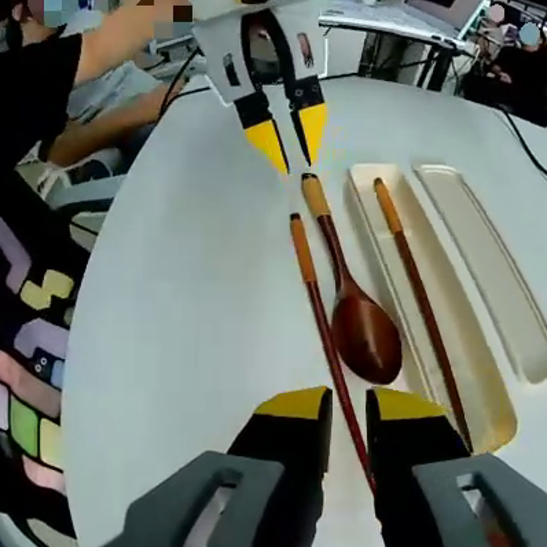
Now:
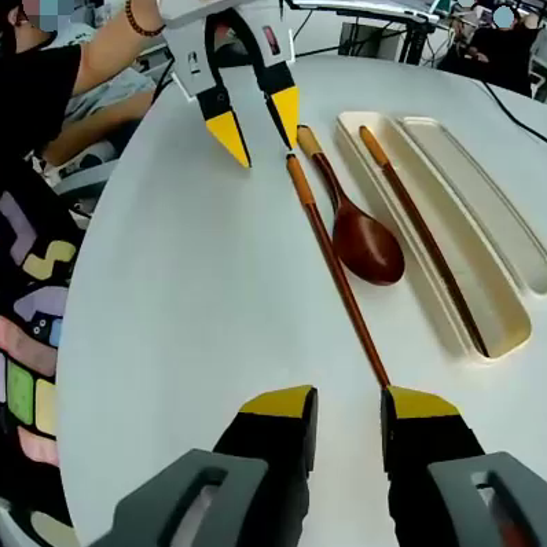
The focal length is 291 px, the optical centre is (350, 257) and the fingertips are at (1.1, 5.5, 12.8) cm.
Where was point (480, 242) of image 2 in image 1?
[479, 330]
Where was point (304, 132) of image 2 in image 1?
[312, 185]
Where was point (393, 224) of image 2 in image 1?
[393, 310]
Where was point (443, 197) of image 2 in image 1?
[450, 272]
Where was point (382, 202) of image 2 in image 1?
[384, 280]
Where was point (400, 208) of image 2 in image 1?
[406, 285]
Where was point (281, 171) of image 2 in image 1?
[284, 233]
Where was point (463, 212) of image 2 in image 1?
[468, 290]
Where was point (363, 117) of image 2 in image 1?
[377, 169]
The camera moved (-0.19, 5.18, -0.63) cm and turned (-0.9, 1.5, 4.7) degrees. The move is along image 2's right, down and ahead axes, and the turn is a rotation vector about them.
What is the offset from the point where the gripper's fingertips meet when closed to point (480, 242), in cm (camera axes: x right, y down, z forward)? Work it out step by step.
In image 1: (479, 330)
Lens distortion: too large to triangulate
Estimated depth ~ 18.5 cm
Right of the camera ~ 8.9 cm
Down from the camera ~ -1.0 cm
Offset = (right, down, depth) - fingertips = (8.9, -1.0, 18.5) - (1.1, 5.5, 12.8) = (7.8, -6.5, 5.7) cm
Between the fingers? no
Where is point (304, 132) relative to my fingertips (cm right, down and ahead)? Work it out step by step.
In image 1: (312, 185)
Lens distortion: too large to triangulate
Estimated depth ~ 24.6 cm
Right of the camera ~ -4.2 cm
Down from the camera ~ -11.4 cm
Offset = (right, down, depth) - fingertips = (-4.2, -11.4, 24.6) - (1.1, 5.5, 12.8) = (-5.3, -16.9, 11.8) cm
Between the fingers? no
